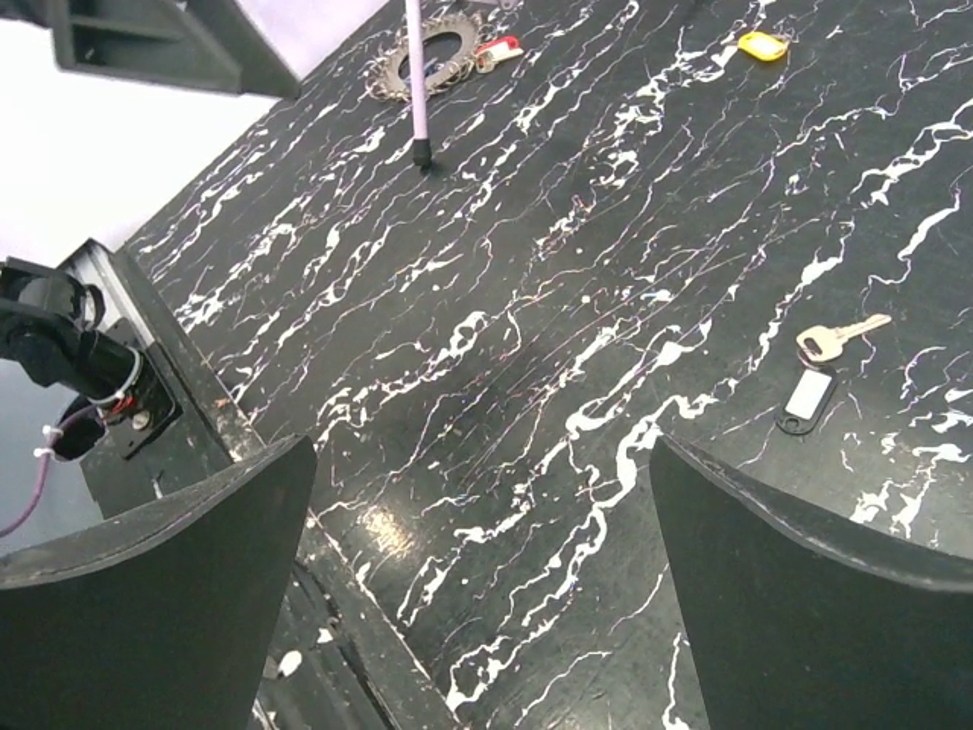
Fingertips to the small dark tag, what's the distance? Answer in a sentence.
It's 10.7 inches.
